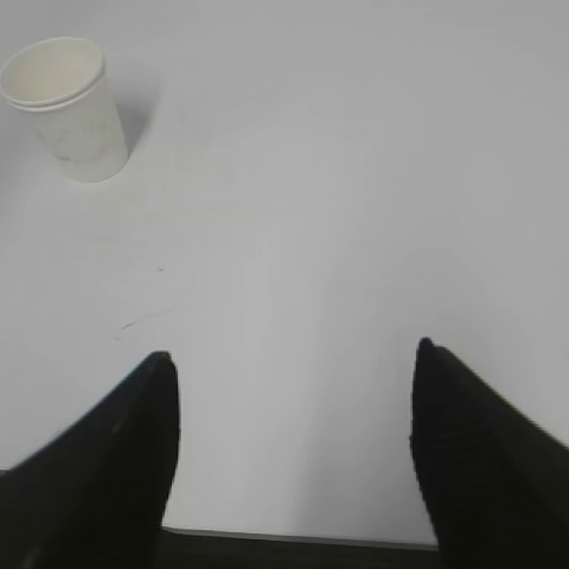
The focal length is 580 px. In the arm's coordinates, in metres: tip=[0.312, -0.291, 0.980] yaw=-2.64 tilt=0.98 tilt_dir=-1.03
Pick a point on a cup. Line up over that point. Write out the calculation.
Cup: at (66, 107)
Spot straight below the gripper: (316, 531)
Error right in the image ~ -0.159 m
Error up in the image ~ 0.259 m
Image right, in the arm's axes = (cos(yaw), sin(yaw)) = (cos(-2.64), sin(-2.64)) = (-0.877, -0.481)
Image up, in the arm's axes = (-sin(yaw), cos(yaw)) = (0.481, -0.877)
Move = error right * image right + error up * image up = -0.159 * (-0.877, -0.481) + 0.259 * (0.481, -0.877) = (0.264, -0.151) m
New position = tip + move = (0.312, -0.291) + (0.264, -0.151) = (0.576, -0.442) m
Distance to move = sqrt(0.264**2 + (-0.151)**2) = 0.304 m
Already lined up (within 0.02 m)? 0.304 >= 0.02, so no
